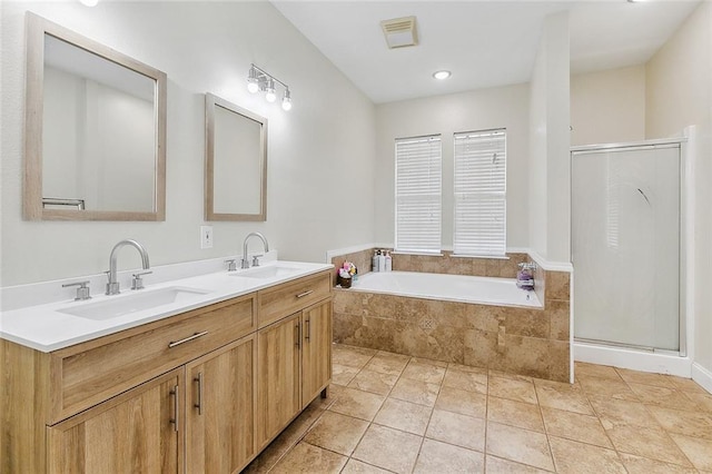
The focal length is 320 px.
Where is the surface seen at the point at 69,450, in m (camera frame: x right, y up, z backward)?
(-0.71, -0.53, -0.79)

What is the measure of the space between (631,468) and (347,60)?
3.41m

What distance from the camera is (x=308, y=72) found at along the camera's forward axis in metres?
2.69

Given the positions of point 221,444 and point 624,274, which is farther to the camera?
point 624,274

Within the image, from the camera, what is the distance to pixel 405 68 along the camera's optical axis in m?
3.16

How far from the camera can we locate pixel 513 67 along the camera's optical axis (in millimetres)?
3123

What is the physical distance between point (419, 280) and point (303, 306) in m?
2.22

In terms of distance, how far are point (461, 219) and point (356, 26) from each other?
225 cm

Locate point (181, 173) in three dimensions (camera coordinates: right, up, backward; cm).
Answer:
(-88, 32, -163)

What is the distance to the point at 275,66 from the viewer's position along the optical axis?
227cm

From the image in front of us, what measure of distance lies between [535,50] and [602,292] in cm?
215

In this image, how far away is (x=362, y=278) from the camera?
3.55m

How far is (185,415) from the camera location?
1.08 meters

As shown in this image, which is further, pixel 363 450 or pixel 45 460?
pixel 363 450

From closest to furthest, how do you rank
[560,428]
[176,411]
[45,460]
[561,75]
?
[45,460] → [176,411] → [560,428] → [561,75]

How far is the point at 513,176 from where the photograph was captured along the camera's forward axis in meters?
3.53

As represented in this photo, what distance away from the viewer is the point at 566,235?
7.71ft

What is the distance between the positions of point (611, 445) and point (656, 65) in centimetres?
322

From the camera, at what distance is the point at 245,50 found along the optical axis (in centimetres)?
200

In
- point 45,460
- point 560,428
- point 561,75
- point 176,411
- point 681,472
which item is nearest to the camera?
point 45,460

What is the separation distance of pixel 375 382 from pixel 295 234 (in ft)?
4.07

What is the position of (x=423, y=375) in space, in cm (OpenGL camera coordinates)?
(51, -104, -241)

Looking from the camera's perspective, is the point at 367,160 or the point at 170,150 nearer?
the point at 170,150
